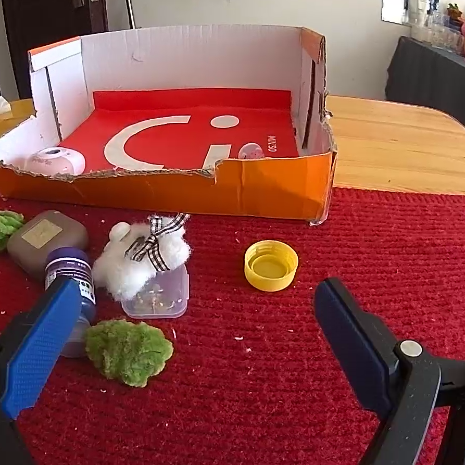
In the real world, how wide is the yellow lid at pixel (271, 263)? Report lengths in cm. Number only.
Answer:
3.0
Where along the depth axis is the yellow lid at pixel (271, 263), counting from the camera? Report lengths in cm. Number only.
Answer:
18.2
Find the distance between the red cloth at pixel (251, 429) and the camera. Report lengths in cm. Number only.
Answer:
10.5
